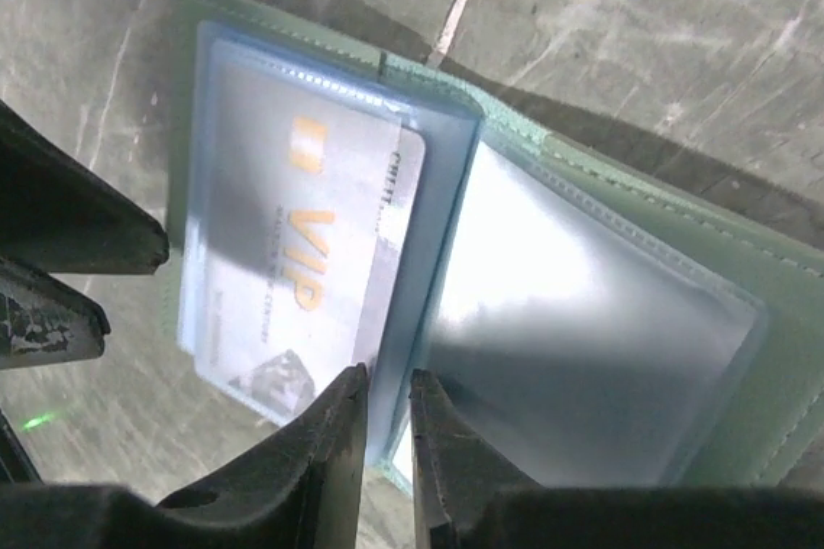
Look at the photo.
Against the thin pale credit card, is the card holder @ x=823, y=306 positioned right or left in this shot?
right
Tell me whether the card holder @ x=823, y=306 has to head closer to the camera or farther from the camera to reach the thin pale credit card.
farther
